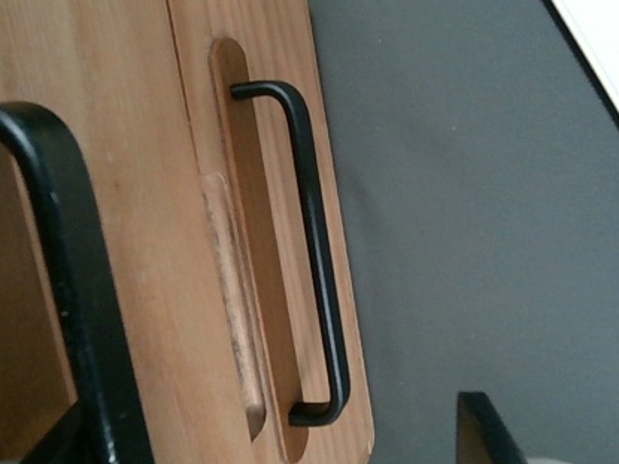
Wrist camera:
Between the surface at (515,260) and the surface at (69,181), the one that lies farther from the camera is the surface at (515,260).
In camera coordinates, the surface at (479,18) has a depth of 33.9 centimeters.
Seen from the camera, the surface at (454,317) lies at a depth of 39.4 centimeters.
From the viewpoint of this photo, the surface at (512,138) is 35.0 centimeters away.
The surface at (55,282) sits 12.0 centimeters from the camera.
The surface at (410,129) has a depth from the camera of 37.1 centimeters.
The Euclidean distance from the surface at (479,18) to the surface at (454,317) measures 19.4 centimeters.
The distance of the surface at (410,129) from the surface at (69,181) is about 28.2 centimeters.
